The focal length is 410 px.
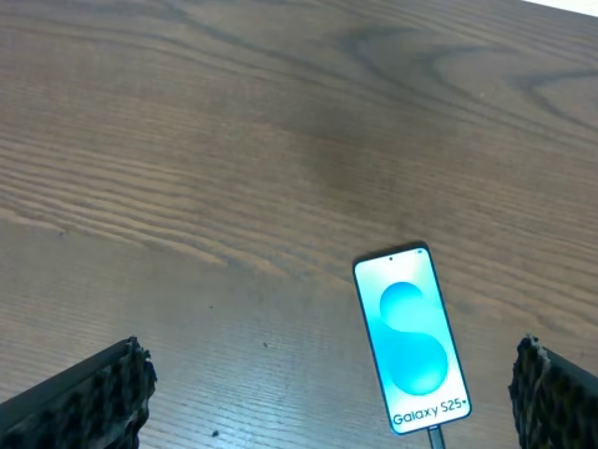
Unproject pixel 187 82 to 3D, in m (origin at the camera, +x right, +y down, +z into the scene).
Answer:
(-0.112, -0.144, 0.421)

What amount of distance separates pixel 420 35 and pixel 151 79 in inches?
11.18

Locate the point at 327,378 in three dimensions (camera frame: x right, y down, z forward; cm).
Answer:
(2.6, 13.9, 36.5)

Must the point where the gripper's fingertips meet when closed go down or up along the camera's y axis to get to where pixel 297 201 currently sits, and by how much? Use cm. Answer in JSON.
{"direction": "up", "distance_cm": 5.6}

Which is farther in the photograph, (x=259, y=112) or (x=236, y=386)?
(x=259, y=112)

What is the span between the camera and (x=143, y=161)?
0.408m

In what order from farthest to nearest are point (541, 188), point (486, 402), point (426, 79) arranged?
point (426, 79) → point (541, 188) → point (486, 402)

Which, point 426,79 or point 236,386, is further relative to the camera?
point 426,79

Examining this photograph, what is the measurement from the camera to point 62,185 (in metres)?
0.407

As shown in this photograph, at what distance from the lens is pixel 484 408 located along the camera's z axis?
35.3cm

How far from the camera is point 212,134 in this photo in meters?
0.411

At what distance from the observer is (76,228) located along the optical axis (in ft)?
1.308

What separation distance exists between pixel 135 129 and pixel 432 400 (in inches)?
15.08

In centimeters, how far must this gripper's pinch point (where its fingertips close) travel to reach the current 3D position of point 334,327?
28.5

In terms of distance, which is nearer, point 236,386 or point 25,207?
point 236,386

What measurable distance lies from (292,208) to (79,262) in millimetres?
203

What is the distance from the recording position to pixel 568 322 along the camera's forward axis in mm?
363

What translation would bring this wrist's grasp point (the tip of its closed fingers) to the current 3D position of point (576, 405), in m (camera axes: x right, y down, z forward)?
(0.046, 0.002, -0.022)

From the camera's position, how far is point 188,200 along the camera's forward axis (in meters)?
0.399

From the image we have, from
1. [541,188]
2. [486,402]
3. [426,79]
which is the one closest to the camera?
[486,402]

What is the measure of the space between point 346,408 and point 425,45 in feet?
1.220

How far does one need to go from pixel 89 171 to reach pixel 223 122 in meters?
0.137

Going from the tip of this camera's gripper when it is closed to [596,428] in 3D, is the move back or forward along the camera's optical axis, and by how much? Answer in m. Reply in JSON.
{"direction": "back", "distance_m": 0.027}

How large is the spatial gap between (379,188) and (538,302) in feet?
0.618

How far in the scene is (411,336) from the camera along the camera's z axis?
0.359 meters

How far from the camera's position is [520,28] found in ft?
1.375

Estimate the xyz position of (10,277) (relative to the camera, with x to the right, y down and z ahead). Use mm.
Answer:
(-263, 49, 393)
